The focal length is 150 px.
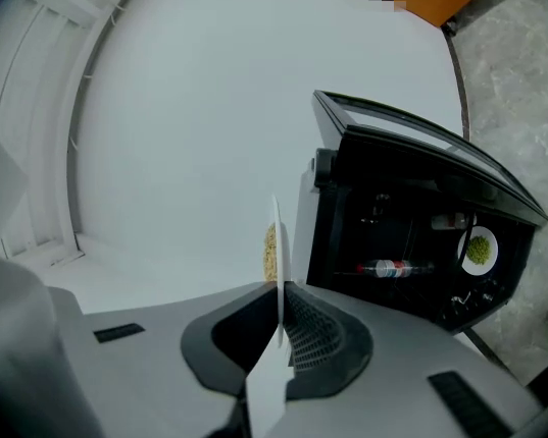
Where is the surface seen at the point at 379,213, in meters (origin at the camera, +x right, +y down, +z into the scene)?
(0.164, -0.007, 0.211)

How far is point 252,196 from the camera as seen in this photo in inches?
22.40

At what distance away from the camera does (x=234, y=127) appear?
51.3cm

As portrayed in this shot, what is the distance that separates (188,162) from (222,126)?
201 mm

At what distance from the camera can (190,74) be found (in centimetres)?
46.6

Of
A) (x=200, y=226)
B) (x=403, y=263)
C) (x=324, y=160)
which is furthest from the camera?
(x=200, y=226)

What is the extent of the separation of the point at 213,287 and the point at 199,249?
20.3cm

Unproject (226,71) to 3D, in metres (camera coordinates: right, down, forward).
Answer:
(-0.204, -0.588, 0.456)

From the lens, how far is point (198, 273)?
0.678 m

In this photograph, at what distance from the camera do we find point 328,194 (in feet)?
0.561

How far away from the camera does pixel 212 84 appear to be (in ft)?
1.553

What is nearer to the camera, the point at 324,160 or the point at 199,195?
the point at 324,160

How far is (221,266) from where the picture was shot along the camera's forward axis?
2.150ft

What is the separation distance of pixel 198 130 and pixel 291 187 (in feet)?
1.428

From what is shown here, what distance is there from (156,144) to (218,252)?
0.558 meters

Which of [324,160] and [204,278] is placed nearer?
[324,160]

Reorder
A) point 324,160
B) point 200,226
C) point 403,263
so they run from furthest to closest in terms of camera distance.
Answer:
point 200,226 > point 403,263 > point 324,160

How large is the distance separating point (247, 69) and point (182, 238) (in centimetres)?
76.5

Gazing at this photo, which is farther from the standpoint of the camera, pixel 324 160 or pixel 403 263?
pixel 403 263

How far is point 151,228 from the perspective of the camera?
2.132 ft

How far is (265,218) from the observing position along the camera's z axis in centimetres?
58.5

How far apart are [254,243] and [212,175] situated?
0.314 meters

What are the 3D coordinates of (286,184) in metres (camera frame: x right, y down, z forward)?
(0.044, -0.124, 0.548)
